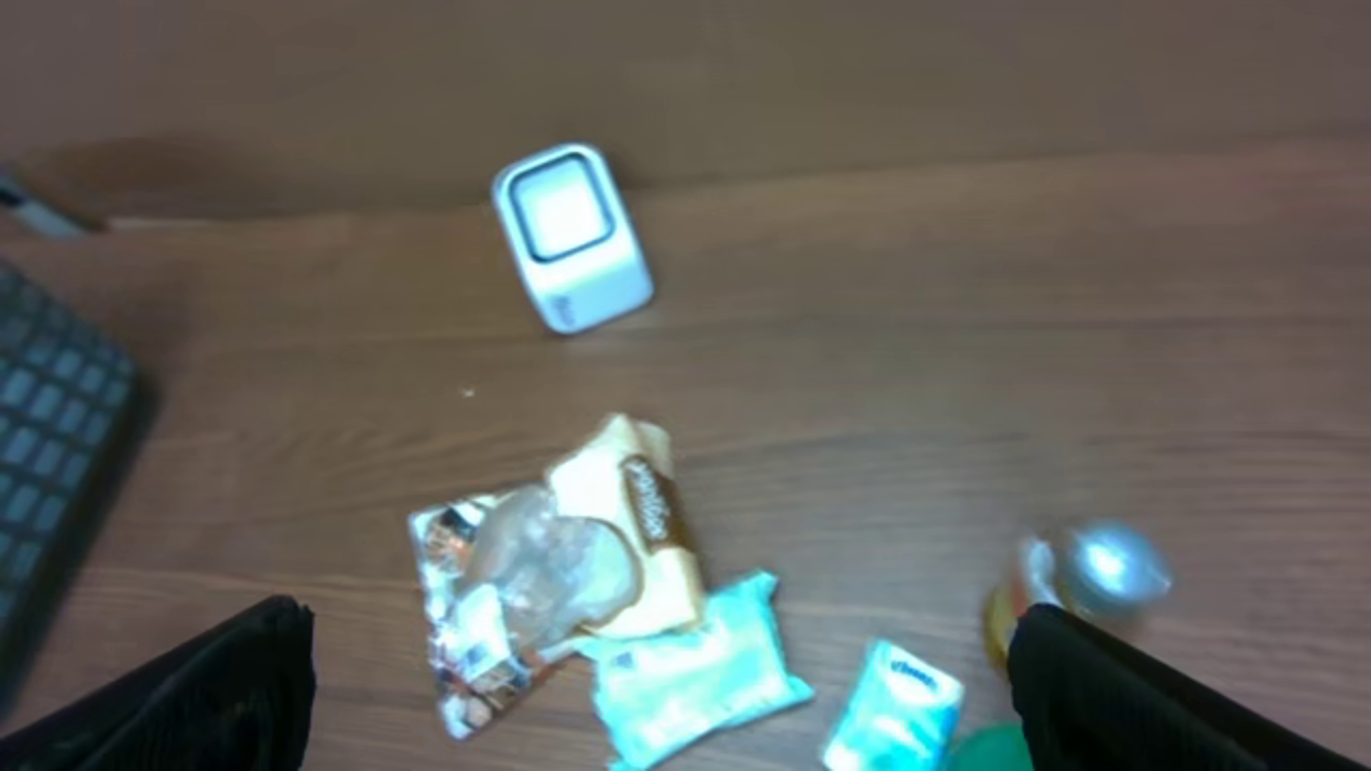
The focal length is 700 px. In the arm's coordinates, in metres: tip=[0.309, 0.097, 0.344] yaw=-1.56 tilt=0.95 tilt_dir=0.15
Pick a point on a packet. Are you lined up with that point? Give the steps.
Packet: at (688, 684)
Going straight down, the gripper lands at: (797, 738)
Gap right in the image ≈ -0.060 m
Gap up in the image ≈ 0.028 m
Image right, in the arm's axes = (cos(yaw), sin(yaw)) = (cos(-1.56), sin(-1.56)) = (0.011, -1.000)
Image up, in the arm's axes = (-sin(yaw), cos(yaw)) = (1.000, 0.011)
Move = gap right × image right + gap up × image up = -0.060 × (0.011, -1.000) + 0.028 × (1.000, 0.011) = (0.027, 0.060) m
Goal = tip + move = (0.309, 0.097) + (0.027, 0.060) = (0.336, 0.157) m
Length of the move = √(0.027² + 0.060²) = 0.066 m
Lined up (within 0.02 m)? 0.066 ≥ 0.02, so no
